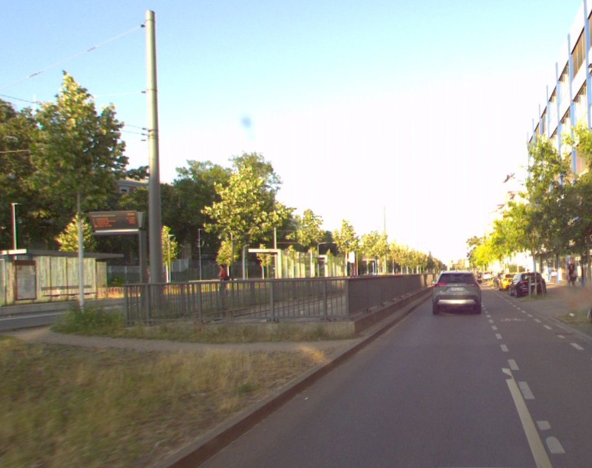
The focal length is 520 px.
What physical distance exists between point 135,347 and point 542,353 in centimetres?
833

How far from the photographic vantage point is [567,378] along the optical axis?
263 inches

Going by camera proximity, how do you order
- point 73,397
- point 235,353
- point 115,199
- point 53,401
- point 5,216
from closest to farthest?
point 73,397 < point 53,401 < point 235,353 < point 115,199 < point 5,216

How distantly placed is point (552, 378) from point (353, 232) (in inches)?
1460

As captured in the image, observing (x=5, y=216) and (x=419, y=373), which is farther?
(x=5, y=216)

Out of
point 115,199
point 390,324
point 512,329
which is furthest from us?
point 115,199

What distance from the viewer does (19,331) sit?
15.0 m

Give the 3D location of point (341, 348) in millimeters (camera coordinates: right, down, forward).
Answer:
(959, 2260, 10576)

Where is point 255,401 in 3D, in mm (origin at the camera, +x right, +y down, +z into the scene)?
(-412, 1970, 6533)

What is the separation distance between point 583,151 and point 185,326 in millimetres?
11310

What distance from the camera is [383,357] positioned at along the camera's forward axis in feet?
32.0

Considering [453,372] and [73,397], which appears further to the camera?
[453,372]

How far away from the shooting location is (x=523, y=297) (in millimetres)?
26164

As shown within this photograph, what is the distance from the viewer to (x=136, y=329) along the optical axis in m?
13.6

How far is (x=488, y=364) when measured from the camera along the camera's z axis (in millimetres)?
8267

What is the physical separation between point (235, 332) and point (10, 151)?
218ft

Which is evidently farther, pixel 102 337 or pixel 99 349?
pixel 102 337

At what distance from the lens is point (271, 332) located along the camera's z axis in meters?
12.8

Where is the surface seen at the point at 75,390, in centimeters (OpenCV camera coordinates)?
(-277, 210, 811)

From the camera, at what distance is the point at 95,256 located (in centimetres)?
3481

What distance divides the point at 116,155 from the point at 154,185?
12.8 ft

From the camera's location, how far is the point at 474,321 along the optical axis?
621 inches

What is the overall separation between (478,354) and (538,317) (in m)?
8.40
